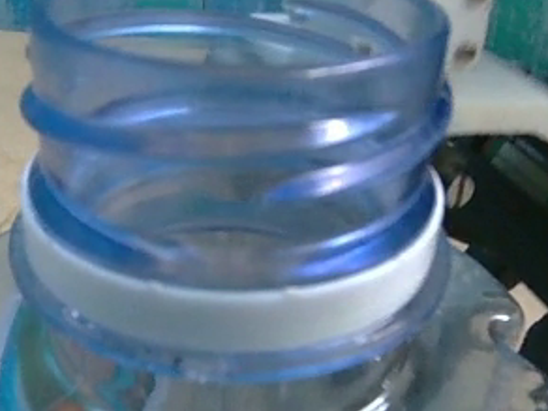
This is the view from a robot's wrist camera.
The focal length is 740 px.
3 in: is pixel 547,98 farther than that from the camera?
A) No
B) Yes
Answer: B
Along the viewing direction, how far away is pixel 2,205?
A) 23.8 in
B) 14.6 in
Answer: B
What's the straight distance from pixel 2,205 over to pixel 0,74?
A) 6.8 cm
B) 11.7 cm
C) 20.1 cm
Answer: C
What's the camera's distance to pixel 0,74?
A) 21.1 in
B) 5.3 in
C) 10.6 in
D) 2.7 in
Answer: A
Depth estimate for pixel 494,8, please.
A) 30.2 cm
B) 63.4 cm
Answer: B
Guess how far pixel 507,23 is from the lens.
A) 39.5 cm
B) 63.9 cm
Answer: B
